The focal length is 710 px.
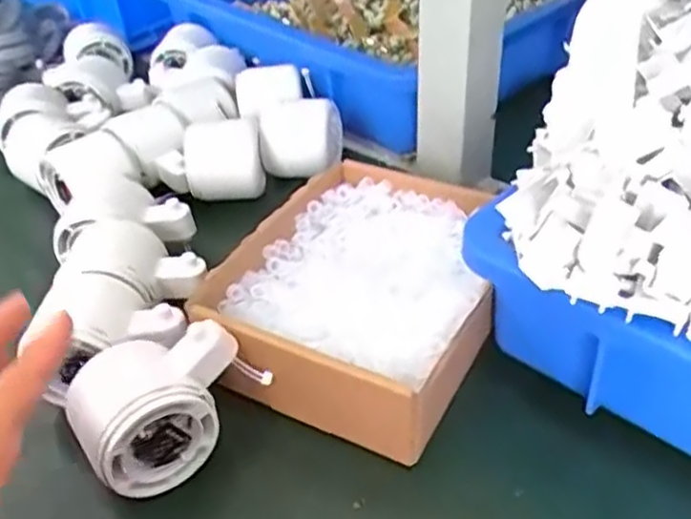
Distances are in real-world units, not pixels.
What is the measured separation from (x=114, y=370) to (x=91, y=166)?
0.719 feet

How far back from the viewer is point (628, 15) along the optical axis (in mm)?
340

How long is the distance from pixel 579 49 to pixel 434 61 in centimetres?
12.8

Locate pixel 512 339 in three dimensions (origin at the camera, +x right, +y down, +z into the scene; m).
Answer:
(0.086, 0.041, 0.368)

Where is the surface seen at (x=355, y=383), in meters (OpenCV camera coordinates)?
(0.004, 0.055, 0.317)

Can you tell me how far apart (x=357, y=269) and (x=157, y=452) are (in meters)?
0.15

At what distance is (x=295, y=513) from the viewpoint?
0.33 metres

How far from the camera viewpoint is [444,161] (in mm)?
505

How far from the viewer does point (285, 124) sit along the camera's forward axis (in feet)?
1.72

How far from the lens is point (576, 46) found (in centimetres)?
35.0

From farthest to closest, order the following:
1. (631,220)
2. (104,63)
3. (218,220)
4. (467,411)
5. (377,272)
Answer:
(104,63)
(218,220)
(377,272)
(467,411)
(631,220)

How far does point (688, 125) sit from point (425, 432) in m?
0.19

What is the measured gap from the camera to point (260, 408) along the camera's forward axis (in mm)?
375

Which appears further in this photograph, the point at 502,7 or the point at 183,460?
the point at 502,7

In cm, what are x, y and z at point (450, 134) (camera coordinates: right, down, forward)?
(7.2, -8.5, 48.5)

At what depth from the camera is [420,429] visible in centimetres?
32.9

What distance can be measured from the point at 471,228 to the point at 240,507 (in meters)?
0.17

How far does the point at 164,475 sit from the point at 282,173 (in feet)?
0.89

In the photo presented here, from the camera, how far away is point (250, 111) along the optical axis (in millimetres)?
543

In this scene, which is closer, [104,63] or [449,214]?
[449,214]

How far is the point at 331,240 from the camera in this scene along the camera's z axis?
1.427ft

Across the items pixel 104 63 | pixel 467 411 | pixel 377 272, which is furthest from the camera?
pixel 104 63

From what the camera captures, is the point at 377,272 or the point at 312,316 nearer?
the point at 312,316
